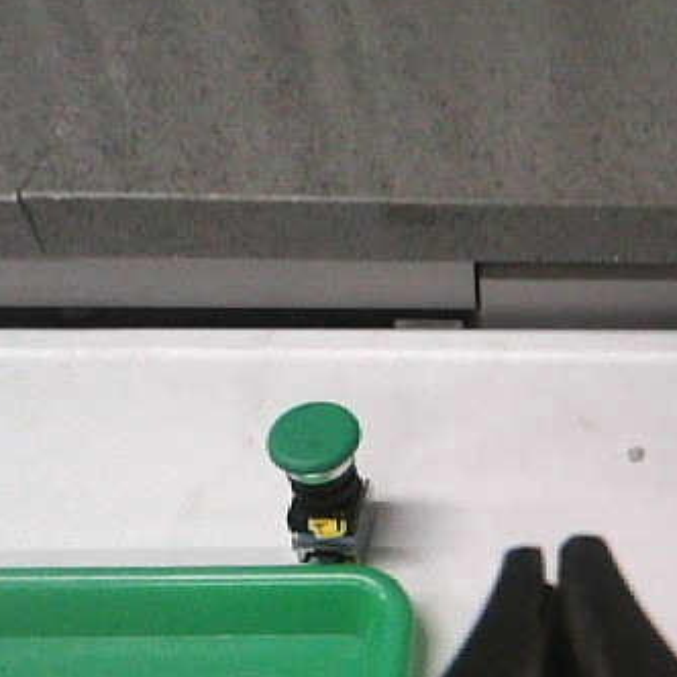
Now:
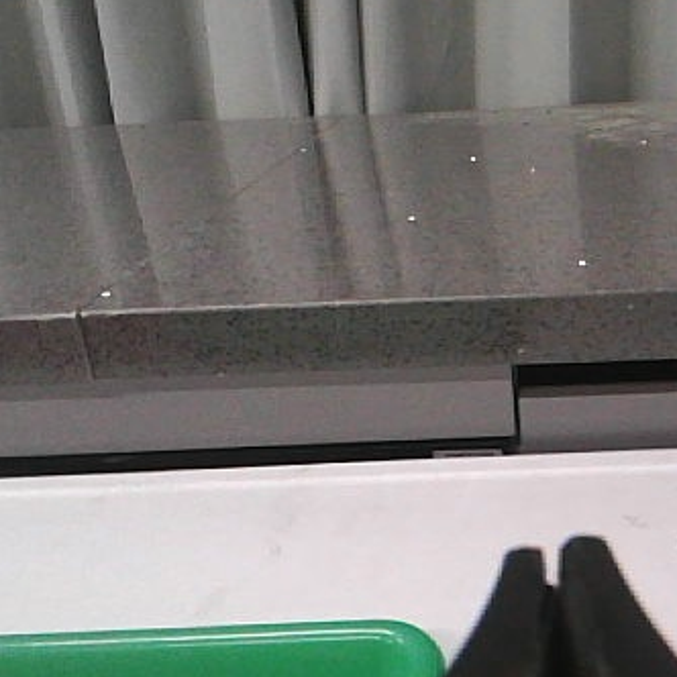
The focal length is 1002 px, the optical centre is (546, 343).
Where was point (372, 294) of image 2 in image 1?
[330, 183]
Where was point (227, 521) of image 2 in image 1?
[195, 403]
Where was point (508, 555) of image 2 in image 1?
on the gripper
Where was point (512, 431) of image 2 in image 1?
[472, 303]
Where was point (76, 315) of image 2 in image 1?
[17, 197]
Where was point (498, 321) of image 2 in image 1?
[462, 222]
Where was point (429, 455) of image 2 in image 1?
[390, 324]
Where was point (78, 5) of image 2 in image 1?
out of view
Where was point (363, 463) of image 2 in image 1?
[326, 334]
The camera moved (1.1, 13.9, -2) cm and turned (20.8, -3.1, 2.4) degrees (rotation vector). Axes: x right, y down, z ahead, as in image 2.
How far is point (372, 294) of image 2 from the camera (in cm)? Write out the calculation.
Match in image 1: (330, 183)
Lens distortion: small
Without the rotation = (330, 183) rotated by (-20.8, 3.1, -2.4) degrees = (386, 559)
Parallax in y = 559 - 294 = 265 px
Pixels from centre = 559 - 343 = 216 px
Depth = (focal length · move down - pixels from centre · move ahead) / parallax = (1002 · 13.9 - 216 · (-2)) / 265 = (13927.8 - (-432)) / 265 = 14359.8 / 265 = 54.2 cm
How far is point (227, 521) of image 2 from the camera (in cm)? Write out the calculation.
Match in image 1: (195, 403)
Lens distortion: small
Without the rotation = (195, 403) rotated by (-20.8, 3.1, -2.4) degrees = (236, 804)
Parallax in y = 804 - 521 = 283 px
Pixels from centre = 804 - 343 = 461 px
Depth = (focal length · move down - pixels from centre · move ahead) / parallax = (1002 · 13.9 - 461 · (-2)) / 283 = (13927.8 - (-922)) / 283 = 14849.8 / 283 = 52.5 cm
